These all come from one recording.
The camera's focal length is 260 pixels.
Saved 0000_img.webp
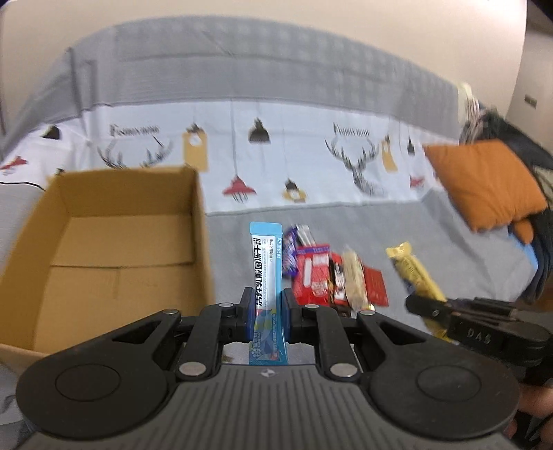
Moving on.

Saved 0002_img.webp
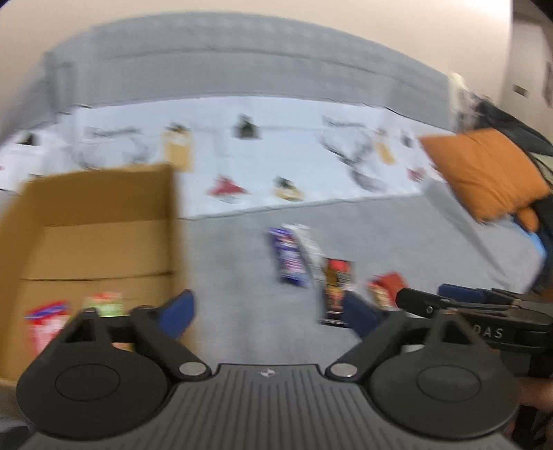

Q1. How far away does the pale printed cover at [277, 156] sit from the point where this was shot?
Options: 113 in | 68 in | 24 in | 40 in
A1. 24 in

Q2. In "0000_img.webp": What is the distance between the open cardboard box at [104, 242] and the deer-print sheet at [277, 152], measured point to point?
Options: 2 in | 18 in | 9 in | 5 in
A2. 18 in

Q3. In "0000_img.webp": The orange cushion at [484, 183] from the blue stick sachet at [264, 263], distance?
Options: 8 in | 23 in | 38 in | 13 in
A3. 38 in

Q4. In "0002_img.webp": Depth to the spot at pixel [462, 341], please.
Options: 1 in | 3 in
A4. 3 in

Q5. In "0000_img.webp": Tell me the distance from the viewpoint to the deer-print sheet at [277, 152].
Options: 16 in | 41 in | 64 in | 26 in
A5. 26 in

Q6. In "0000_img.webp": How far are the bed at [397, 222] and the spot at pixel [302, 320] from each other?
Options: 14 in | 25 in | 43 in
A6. 25 in

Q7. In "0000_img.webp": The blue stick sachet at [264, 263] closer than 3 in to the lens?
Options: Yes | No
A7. No

